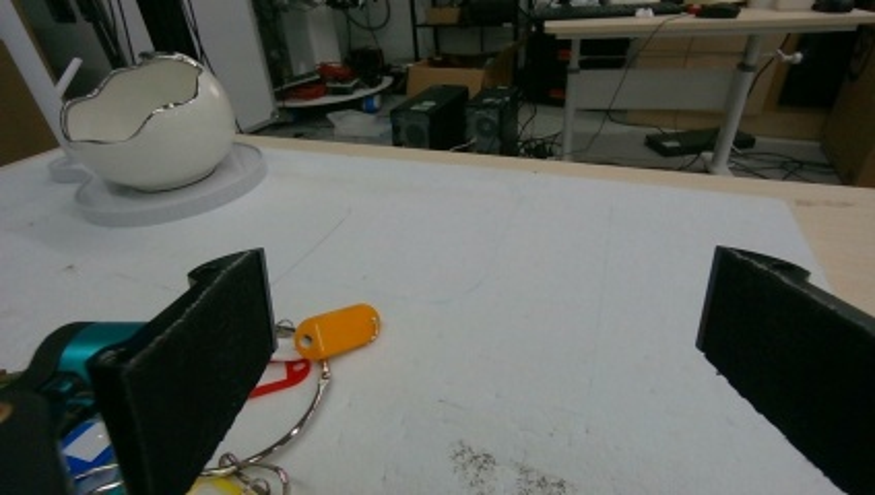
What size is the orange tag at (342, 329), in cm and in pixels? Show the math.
Physical size ~ 4.4 cm
Endpoints: (295, 344), (378, 319)
Size in pixels = sqrt((378 - 295)**2 + (344 - 319)**2) = 87 px
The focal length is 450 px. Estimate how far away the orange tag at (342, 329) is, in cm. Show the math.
Distance = focal length * physical size / size in pixels = 450 * 4.4 / 87 = 22.8 cm
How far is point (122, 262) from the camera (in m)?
0.330
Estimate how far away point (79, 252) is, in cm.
34.8
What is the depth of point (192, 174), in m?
0.399
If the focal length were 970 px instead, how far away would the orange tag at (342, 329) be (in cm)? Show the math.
Distance = focal length * physical size / size in pixels = 970 * 4.4 / 87 = 49.1 cm
